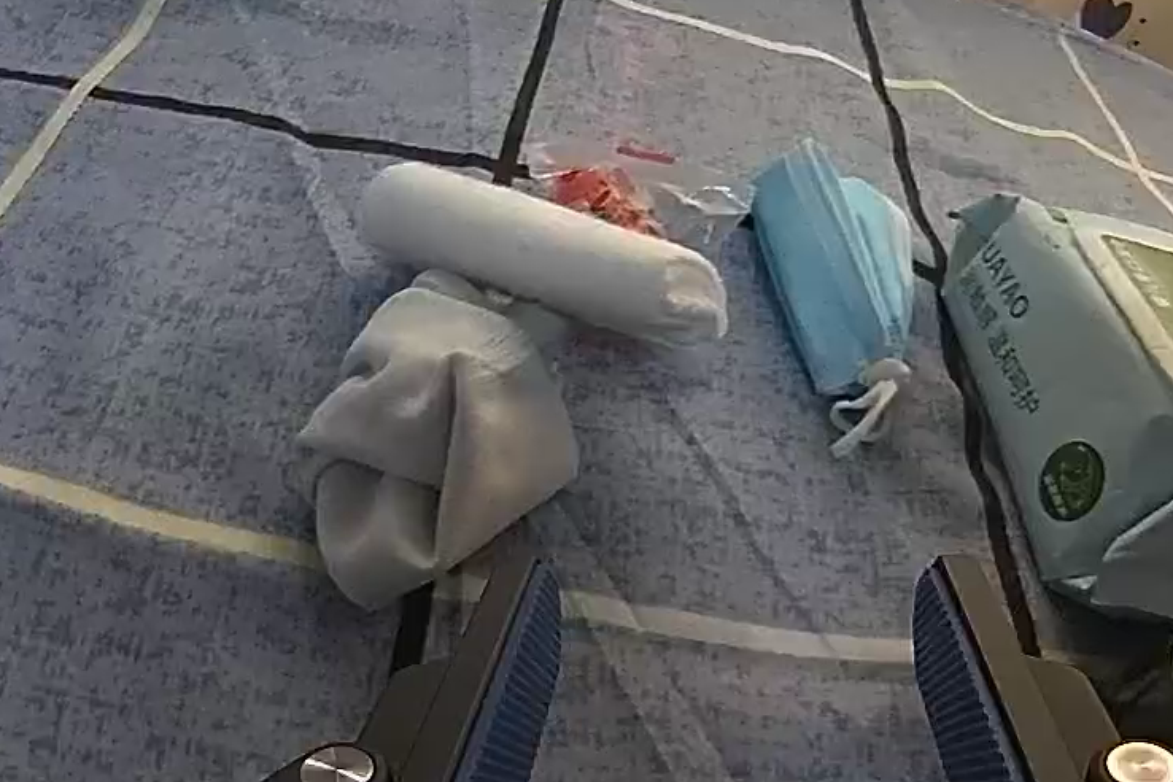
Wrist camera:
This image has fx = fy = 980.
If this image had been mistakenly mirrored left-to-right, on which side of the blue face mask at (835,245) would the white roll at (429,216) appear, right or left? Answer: right
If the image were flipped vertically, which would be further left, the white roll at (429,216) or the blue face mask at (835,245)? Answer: the white roll
